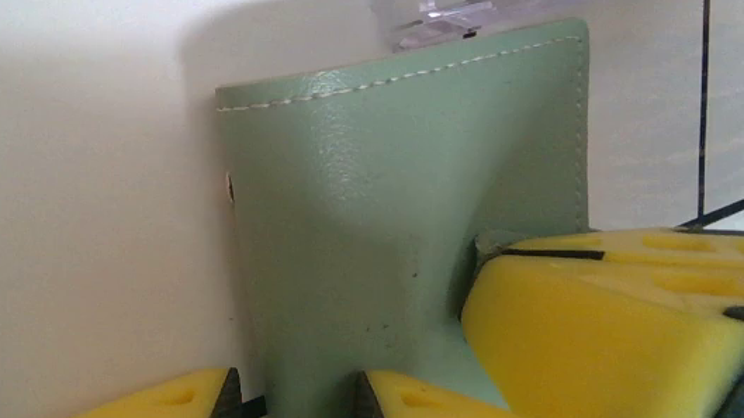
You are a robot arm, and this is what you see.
Question: need to line the fingers up with the sage-green leather bifold card holder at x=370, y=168, which way, left or right?
A) left
B) right
Answer: B

Question: Identify whether the end effector should move up or down in the wrist image to point at the sage-green leather bifold card holder.
A) up
B) down
Answer: A

